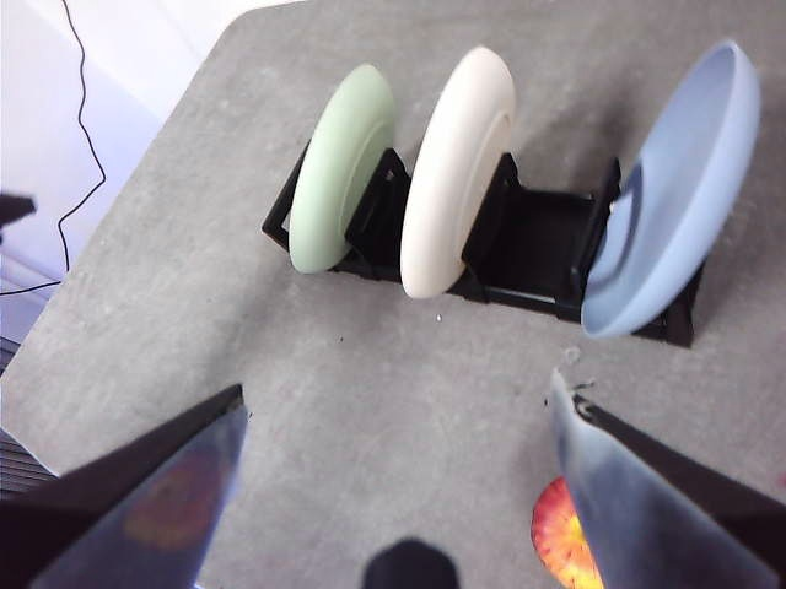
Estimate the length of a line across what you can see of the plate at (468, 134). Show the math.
Real size ≈ 18.2 cm
Edge pixels: (410, 296), (497, 56)
Apparent size = √((497 - 410)² + (296 - 56)²) = 255 px
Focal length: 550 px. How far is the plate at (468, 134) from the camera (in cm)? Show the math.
Depth = focal length · real size / apparent size = 550 · 18.2 / 255 = 39.3 cm
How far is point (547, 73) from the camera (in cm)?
60.1
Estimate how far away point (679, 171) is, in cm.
38.3
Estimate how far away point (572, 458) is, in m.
0.118
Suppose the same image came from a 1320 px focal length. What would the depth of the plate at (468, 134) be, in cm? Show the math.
Depth = focal length · real size / apparent size = 1320 · 18.2 / 255 = 94.2 cm
